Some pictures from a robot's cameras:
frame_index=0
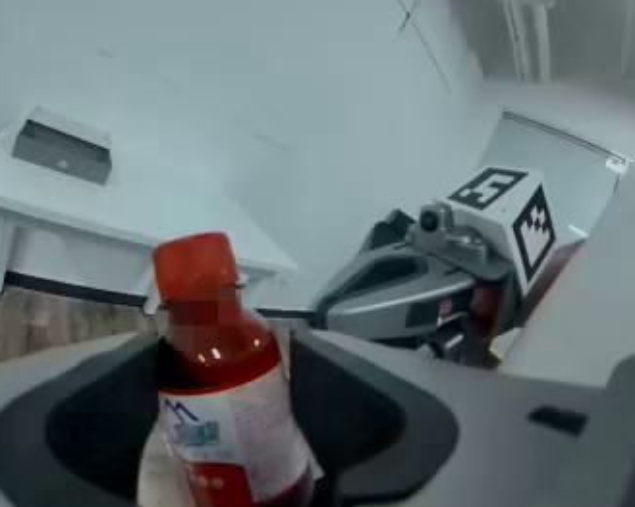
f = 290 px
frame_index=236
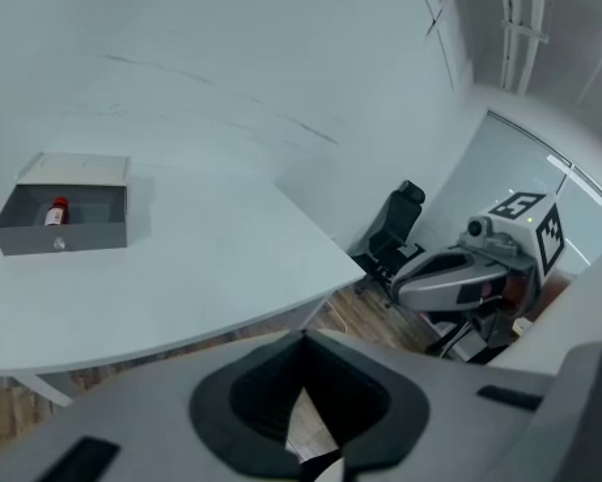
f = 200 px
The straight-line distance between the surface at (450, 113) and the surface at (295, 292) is 222.2 centimeters.
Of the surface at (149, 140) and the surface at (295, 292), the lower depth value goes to the surface at (295, 292).
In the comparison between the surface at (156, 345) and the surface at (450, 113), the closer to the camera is the surface at (156, 345).
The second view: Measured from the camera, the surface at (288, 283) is 40.8 centimeters away.
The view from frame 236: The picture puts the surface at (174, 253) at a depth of 32.3 centimeters.
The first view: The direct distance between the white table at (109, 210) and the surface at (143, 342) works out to 52.4 centimeters.
